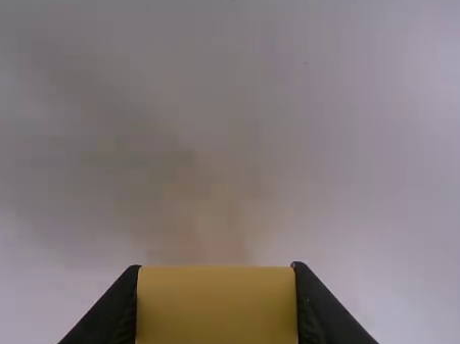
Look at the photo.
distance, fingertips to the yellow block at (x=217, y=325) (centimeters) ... 1.5
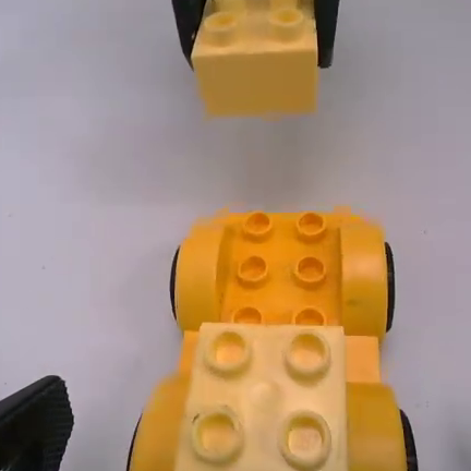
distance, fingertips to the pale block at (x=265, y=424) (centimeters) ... 1.3
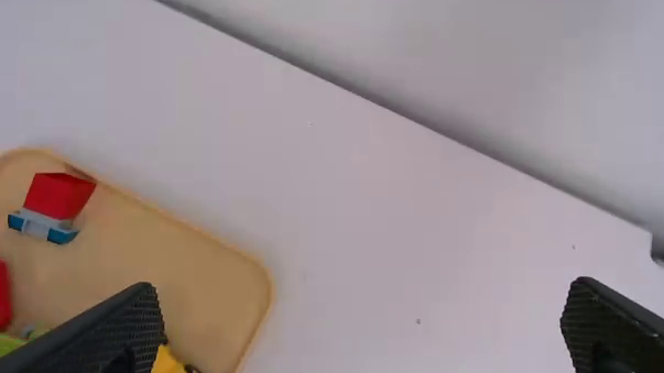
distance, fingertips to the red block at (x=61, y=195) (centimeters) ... 34.8
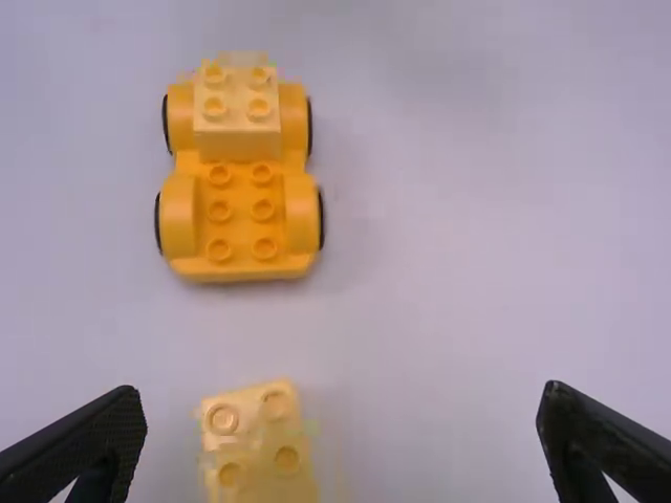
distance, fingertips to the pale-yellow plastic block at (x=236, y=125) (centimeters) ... 10.5
